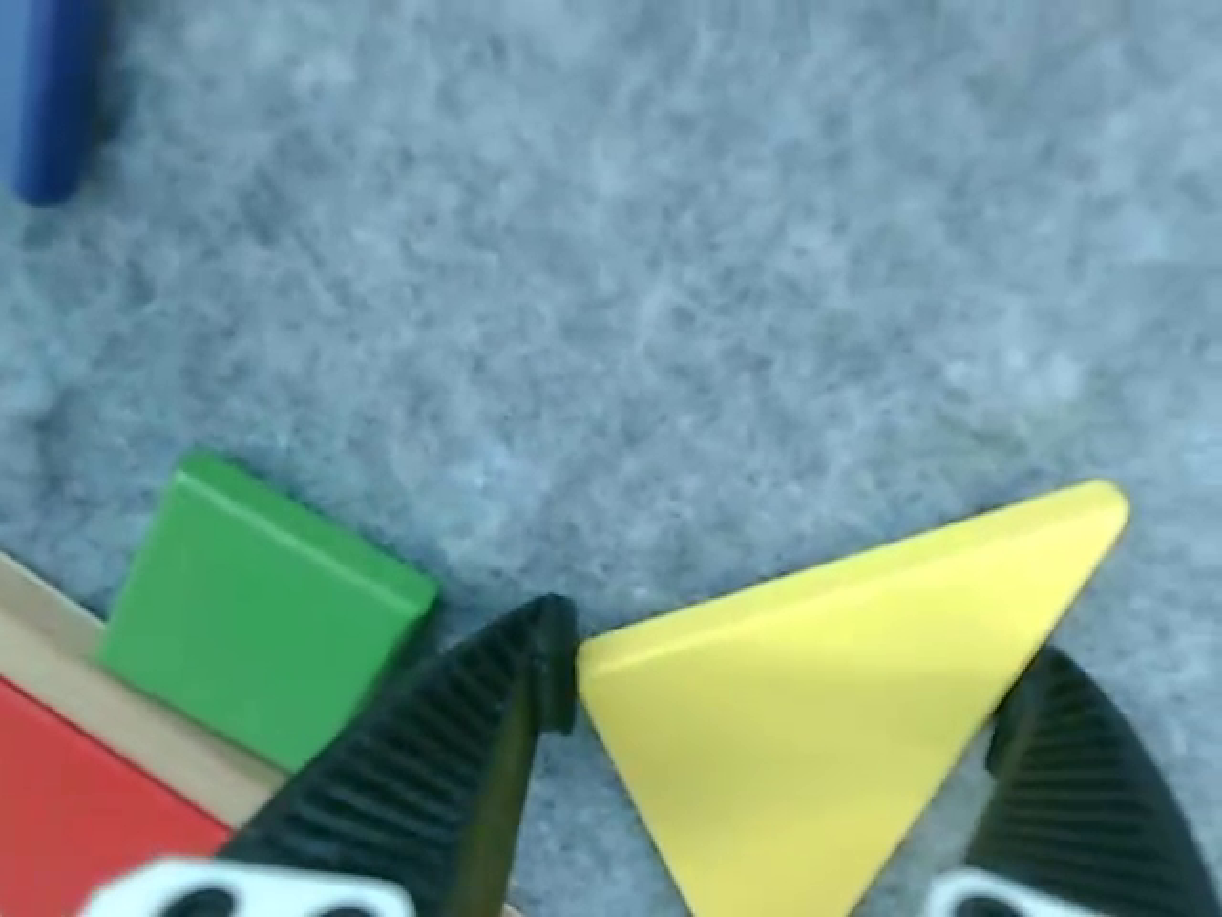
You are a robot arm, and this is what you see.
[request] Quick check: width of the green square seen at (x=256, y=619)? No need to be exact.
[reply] approximately 3 centimetres
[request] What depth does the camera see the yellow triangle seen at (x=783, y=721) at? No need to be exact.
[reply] approximately 11 centimetres
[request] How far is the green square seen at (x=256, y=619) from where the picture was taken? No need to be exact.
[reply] approximately 11 centimetres
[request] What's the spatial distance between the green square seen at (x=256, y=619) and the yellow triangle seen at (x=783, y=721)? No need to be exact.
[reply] approximately 7 centimetres
